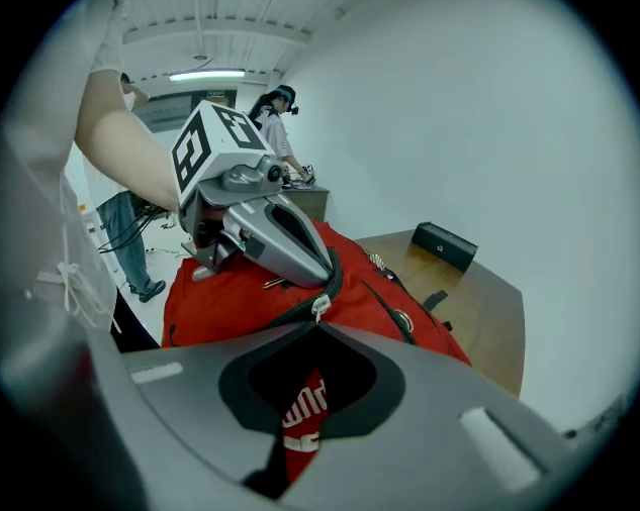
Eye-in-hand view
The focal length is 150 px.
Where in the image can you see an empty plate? I'd need a view that shows the empty plate, and this one doesn't.
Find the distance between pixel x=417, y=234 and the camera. Approx. 54.9 centimetres.
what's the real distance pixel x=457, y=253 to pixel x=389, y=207 Approx. 52.1 centimetres.
